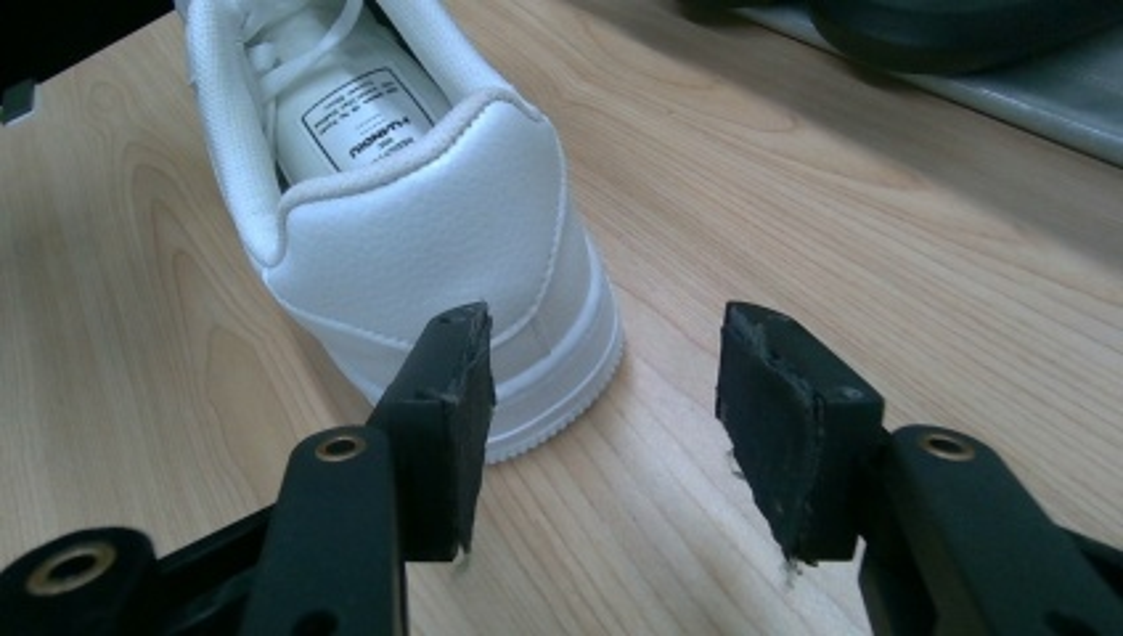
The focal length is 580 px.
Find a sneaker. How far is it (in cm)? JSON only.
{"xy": [403, 237], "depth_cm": 11.4}
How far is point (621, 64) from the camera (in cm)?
26.6
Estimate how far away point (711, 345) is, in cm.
17.8
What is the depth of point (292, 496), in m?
0.061
